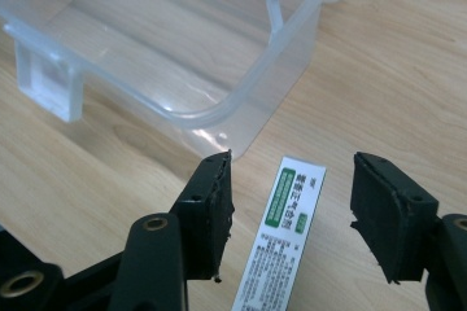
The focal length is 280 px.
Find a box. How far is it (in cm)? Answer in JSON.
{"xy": [196, 61], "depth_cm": 31.8}
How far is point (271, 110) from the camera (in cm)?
29.0
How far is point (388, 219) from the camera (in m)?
0.08
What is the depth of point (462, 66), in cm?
30.3
